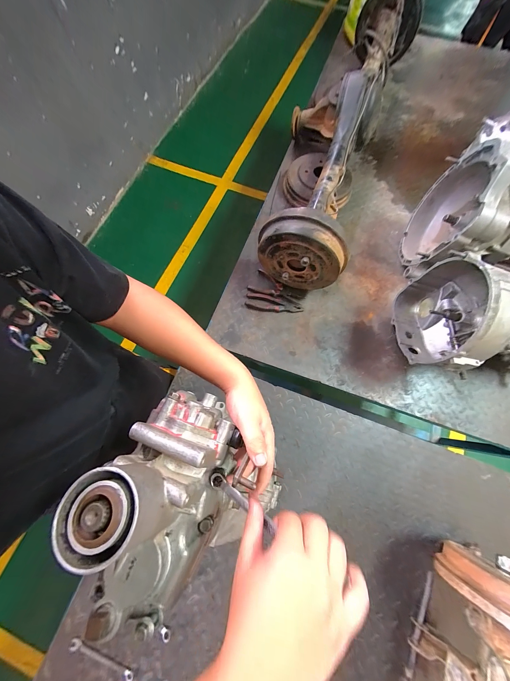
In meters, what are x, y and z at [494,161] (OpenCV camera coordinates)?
(0.569, -0.426, 0.547)

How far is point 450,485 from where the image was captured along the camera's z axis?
2.038 feet

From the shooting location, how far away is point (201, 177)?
1779mm

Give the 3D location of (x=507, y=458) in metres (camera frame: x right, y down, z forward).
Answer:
(0.849, 0.397, 0.773)

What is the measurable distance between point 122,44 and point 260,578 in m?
2.504

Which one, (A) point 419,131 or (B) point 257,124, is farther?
(B) point 257,124

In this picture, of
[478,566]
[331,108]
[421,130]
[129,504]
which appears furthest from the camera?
[421,130]

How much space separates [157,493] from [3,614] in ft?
6.151

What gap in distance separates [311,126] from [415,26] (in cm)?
81.0

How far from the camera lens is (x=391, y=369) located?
724mm

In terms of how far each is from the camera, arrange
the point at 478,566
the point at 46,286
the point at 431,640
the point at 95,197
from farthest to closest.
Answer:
the point at 95,197
the point at 431,640
the point at 478,566
the point at 46,286

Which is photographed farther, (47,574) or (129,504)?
(47,574)

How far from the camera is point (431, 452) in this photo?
2.111 ft

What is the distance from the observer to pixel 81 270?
10.34 inches

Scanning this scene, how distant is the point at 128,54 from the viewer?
147.2 cm

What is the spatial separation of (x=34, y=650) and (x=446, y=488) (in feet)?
6.290

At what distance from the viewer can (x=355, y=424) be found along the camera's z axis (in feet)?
2.171

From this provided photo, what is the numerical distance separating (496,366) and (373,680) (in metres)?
0.853

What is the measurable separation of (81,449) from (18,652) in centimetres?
174.7

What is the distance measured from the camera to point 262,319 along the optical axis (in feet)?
2.499

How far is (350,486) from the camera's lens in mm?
619

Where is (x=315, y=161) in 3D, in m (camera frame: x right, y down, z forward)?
(0.228, -0.678, 0.873)

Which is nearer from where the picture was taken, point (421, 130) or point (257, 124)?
point (421, 130)
